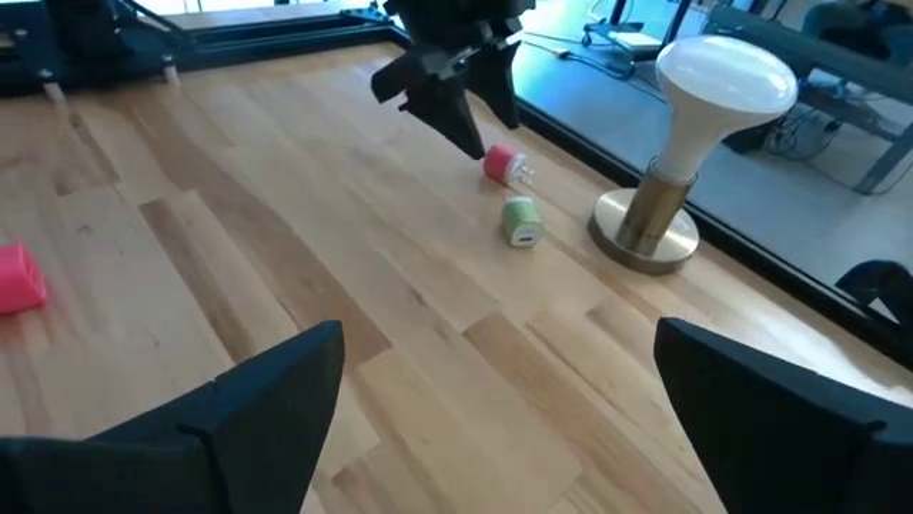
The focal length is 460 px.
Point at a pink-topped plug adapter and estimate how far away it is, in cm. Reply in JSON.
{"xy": [23, 291], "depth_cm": 28.4}
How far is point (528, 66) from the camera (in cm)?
319.2
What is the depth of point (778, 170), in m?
2.656
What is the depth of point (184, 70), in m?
0.539
